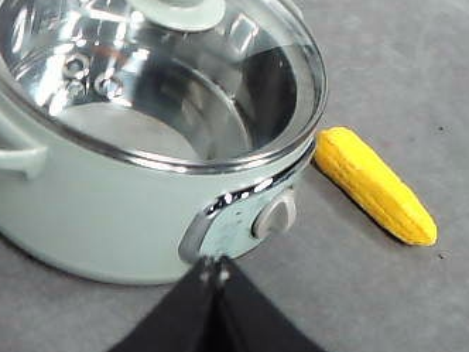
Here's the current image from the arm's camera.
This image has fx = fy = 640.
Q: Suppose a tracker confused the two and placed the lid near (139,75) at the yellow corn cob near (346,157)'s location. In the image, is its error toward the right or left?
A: right
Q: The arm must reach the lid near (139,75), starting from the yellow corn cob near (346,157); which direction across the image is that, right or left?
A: left
